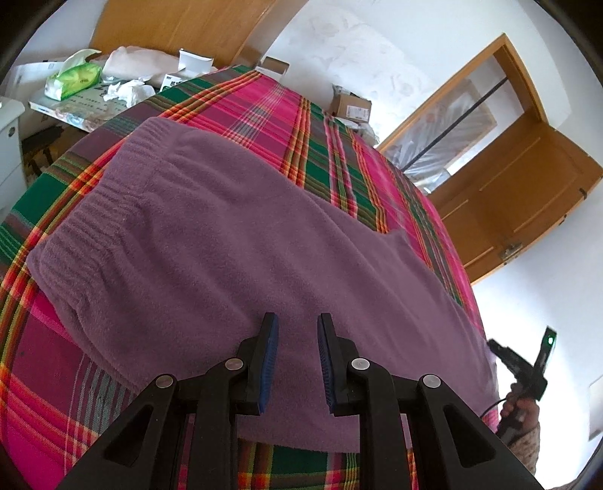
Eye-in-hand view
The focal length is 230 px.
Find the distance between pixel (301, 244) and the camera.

0.15 m.

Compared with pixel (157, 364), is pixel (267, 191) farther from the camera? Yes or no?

yes

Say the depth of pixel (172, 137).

It's about 0.12 m away.

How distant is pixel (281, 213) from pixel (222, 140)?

Approximately 0.07 m.

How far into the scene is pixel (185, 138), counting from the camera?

0.12 m from the camera.

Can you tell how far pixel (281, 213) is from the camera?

0.15 m or so.

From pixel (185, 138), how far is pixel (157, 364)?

Looks like 0.13 m.

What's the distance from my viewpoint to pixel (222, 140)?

Roughly 0.14 m from the viewpoint.

